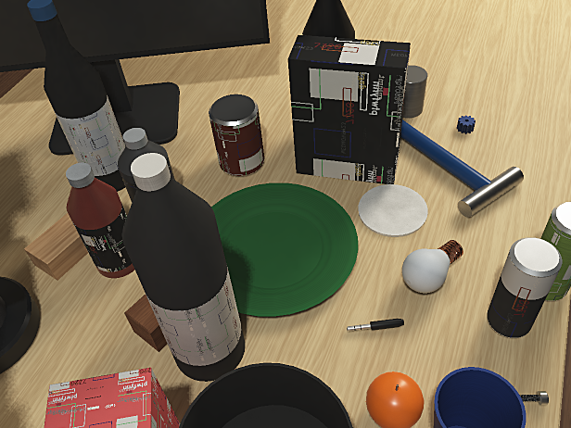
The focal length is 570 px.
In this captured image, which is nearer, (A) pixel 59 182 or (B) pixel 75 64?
(B) pixel 75 64

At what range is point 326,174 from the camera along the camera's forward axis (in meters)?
0.893

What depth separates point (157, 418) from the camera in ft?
1.658

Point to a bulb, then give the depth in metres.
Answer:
(430,266), 0.706 metres

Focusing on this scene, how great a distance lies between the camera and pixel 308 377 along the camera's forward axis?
58.1 cm

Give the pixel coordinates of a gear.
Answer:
[465,124]

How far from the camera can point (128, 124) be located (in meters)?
1.003

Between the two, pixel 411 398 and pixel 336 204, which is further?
pixel 336 204

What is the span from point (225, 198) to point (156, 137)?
0.203 meters

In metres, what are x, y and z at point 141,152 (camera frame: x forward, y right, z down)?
(0.774, -0.194, -0.083)

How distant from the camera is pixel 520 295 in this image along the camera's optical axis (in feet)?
2.057

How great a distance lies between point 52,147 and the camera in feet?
3.197

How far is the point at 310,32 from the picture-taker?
2.655 feet

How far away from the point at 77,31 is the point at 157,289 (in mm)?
540

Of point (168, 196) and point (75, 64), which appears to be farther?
point (75, 64)

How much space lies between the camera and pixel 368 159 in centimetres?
84.9

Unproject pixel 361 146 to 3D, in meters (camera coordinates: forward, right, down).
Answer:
(0.834, 0.111, -0.098)

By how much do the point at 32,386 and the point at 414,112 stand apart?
0.703 metres

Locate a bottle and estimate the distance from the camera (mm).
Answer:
(78, 98), 773 mm

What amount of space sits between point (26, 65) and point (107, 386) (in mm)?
638
